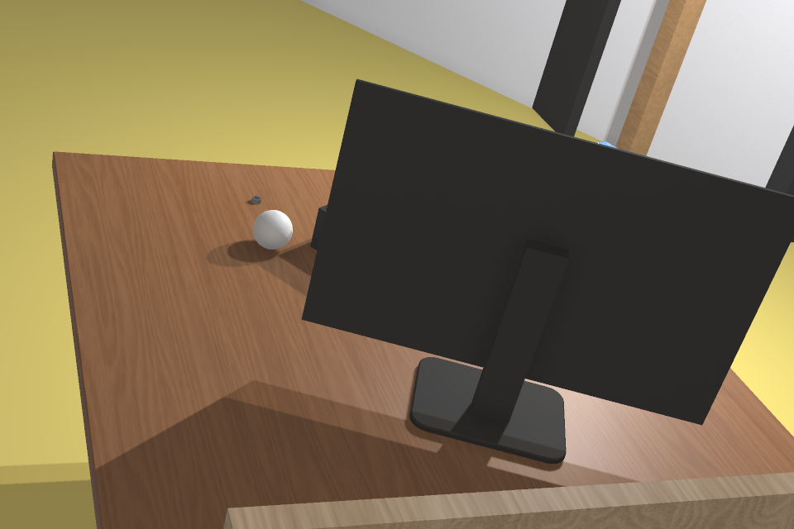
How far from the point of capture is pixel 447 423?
4.683 ft

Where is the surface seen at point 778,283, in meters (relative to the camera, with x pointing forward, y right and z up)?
(3.606, 1.309, -0.064)

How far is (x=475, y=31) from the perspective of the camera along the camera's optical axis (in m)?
4.594

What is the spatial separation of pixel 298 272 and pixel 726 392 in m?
0.712

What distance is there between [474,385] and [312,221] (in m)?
0.490

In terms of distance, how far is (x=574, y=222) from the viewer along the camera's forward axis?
133.4cm

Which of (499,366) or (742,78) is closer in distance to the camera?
(499,366)

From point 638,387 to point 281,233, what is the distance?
0.617 metres

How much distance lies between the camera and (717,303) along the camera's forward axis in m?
1.365

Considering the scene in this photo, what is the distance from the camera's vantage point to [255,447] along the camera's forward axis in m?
1.311

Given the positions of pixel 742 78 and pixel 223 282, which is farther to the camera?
pixel 742 78

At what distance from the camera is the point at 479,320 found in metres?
1.418

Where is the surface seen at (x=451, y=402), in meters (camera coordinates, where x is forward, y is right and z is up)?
(1.470, 0.076, -0.194)

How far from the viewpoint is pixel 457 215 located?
53.05 inches

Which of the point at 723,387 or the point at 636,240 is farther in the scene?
the point at 723,387

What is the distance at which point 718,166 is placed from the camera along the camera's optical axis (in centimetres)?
414.1

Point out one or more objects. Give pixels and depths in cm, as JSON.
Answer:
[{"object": "monitor", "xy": [537, 268], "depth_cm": 134.1}]

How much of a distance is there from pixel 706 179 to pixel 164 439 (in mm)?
735
